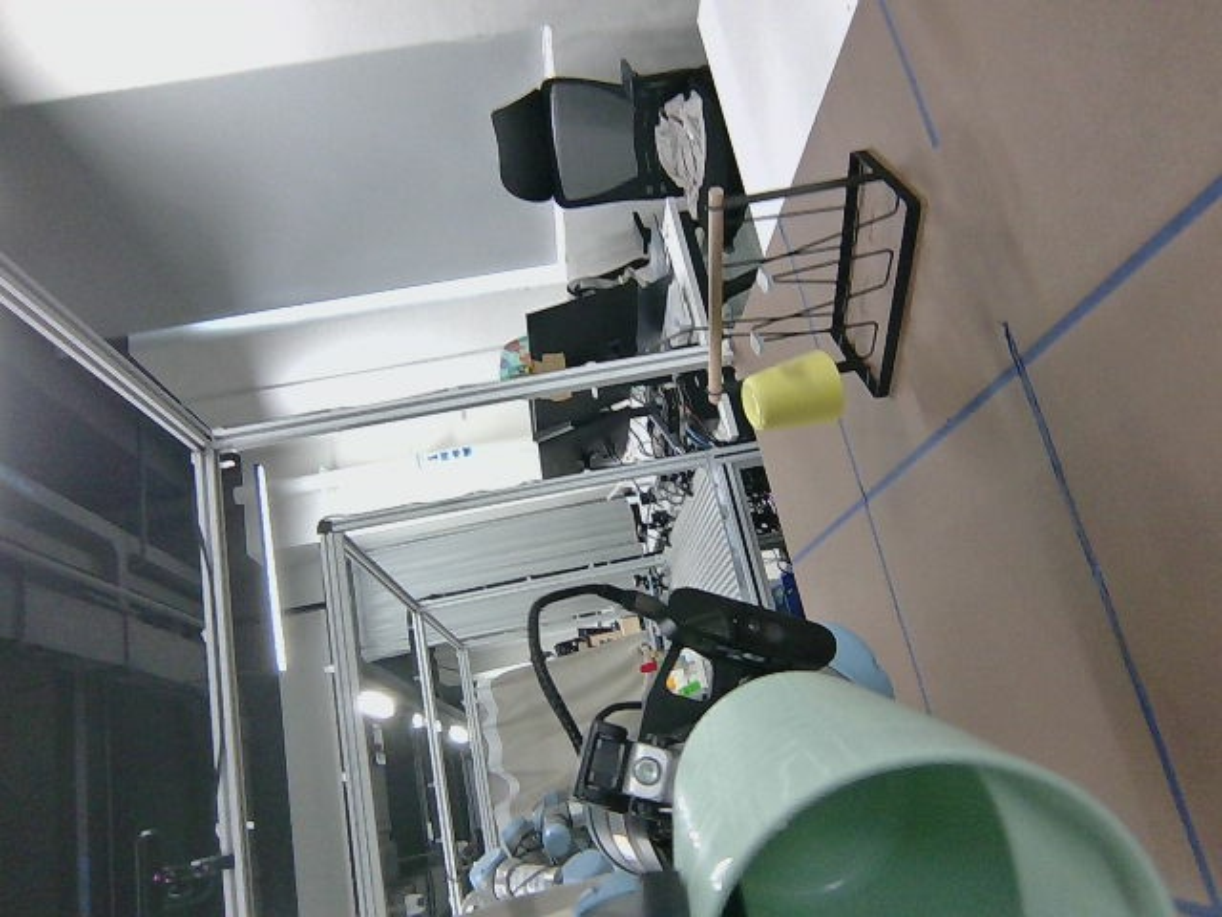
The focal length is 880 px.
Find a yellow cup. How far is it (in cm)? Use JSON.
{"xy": [795, 392], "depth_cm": 88.1}
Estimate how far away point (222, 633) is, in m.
1.381
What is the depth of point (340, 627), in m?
2.056
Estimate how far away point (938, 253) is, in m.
0.789
